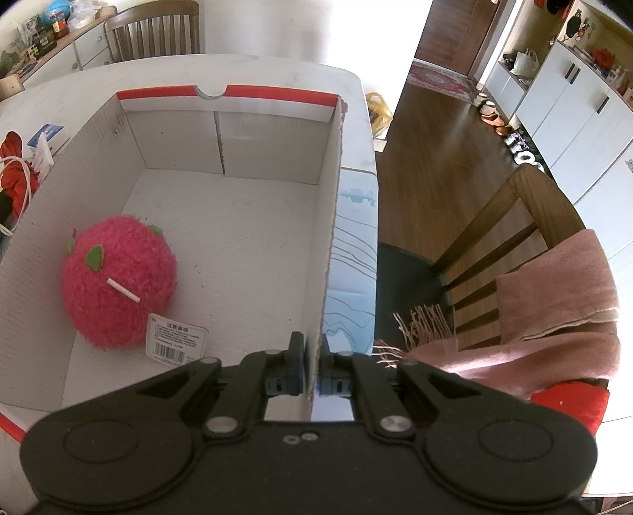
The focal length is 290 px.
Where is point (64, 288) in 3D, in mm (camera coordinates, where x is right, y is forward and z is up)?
(-166, 146, -13)

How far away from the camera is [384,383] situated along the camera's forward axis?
0.244ft

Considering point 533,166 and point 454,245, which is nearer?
point 533,166

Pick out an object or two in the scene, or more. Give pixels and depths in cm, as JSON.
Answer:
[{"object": "fuzzy pink plush ball", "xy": [119, 277], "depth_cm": 15.5}, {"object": "pink scarf", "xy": [554, 317], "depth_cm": 28.9}]

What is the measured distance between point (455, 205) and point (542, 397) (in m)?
1.24

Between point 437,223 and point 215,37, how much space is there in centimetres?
126.3

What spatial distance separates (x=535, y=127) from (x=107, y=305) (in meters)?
2.39

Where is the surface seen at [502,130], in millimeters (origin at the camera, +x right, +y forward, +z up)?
(1461, 1723, 1057)

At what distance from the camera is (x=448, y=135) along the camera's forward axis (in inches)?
63.34

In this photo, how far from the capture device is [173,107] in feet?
0.67

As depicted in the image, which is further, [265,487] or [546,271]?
[546,271]

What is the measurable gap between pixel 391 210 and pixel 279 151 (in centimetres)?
108.2

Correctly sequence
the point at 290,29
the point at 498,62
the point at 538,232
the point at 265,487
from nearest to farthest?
the point at 265,487 < the point at 538,232 < the point at 290,29 < the point at 498,62

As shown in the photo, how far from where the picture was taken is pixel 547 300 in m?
0.31

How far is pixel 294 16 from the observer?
31.57 inches

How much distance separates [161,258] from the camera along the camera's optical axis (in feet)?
0.62

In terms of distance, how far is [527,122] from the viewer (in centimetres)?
154.3

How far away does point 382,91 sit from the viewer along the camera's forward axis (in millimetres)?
1083
